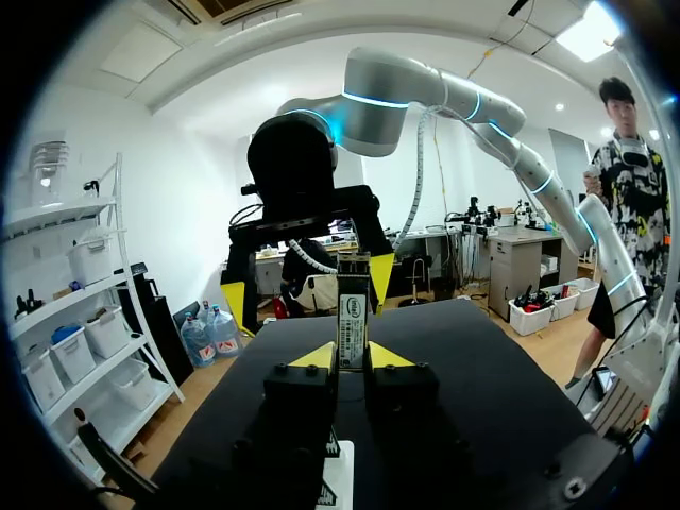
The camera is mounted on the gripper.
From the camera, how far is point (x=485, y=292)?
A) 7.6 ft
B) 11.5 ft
A

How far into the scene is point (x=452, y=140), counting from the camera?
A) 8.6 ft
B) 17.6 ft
A

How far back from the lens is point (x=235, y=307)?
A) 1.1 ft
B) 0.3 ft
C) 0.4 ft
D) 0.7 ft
C

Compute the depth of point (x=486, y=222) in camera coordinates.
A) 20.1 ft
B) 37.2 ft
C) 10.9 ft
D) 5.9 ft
D

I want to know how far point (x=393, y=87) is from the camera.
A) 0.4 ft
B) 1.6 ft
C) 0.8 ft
C

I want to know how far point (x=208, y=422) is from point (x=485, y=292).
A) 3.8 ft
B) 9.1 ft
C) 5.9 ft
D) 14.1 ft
B

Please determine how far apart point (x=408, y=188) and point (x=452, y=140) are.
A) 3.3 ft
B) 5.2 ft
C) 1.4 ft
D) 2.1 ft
A

